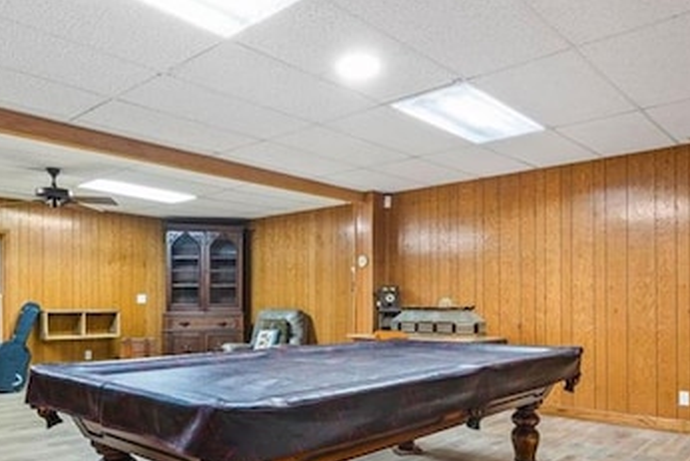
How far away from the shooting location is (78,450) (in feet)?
13.1

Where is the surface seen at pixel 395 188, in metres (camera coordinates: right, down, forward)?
(0.61, -0.47, 6.68)

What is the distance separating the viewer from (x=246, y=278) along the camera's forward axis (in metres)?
8.74

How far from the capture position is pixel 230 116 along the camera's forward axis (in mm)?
4101

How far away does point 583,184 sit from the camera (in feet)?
17.5

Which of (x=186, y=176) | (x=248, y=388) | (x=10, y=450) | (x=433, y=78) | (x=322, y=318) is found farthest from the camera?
(x=322, y=318)

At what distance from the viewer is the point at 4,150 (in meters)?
4.94

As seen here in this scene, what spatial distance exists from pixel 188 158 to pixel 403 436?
12.2ft

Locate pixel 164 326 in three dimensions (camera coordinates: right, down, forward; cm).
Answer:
(-271, 147, 825)

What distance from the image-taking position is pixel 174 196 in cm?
702

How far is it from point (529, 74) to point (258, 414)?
2.62m

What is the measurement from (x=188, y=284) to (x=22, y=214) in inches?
94.5

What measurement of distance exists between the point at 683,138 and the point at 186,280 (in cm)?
675

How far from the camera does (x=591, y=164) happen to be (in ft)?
17.3

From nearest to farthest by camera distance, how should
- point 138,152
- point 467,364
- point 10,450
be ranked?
point 467,364, point 10,450, point 138,152

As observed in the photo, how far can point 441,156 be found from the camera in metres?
5.20

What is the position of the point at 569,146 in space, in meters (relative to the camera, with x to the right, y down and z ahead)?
(1.92, -0.69, 4.81)

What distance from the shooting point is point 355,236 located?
709 cm

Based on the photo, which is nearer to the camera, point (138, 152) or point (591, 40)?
point (591, 40)

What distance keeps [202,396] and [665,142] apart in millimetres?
4425

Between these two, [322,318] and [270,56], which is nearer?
[270,56]

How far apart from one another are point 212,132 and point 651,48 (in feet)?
10.00

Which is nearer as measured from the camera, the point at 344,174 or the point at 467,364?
the point at 467,364
